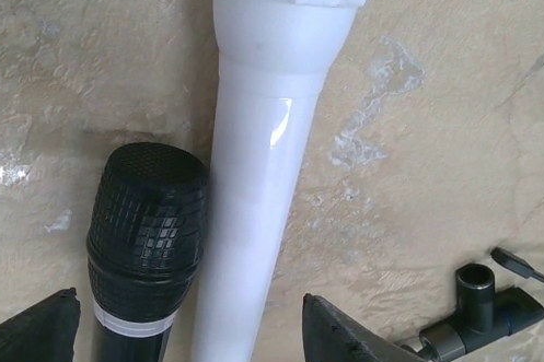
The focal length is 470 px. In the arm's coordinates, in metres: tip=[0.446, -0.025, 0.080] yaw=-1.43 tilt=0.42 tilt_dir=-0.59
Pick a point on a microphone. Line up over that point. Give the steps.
Microphone: at (149, 206)
Going straight down, the gripper lands at: (175, 261)
Gap right in the picture: about -0.008 m
Gap up in the picture: about 0.022 m
Picture right, in the arm's axes = (cos(yaw), sin(yaw)) = (cos(-1.43), sin(-1.43)) = (0.140, -0.990)
Picture up, in the arm's axes = (-sin(yaw), cos(yaw)) = (0.990, 0.140)
Move = gap right * picture right + gap up * picture up = -0.008 * (0.140, -0.990) + 0.022 * (0.990, 0.140) = (0.021, 0.011) m
Goal = tip + move = (0.446, -0.025) + (0.021, 0.011) = (0.467, -0.014) m
Length of the move = sqrt(0.021^2 + 0.011^2) = 0.024 m
Lined up to begin with (within 0.02 m)? 0.024 >= 0.02, so no
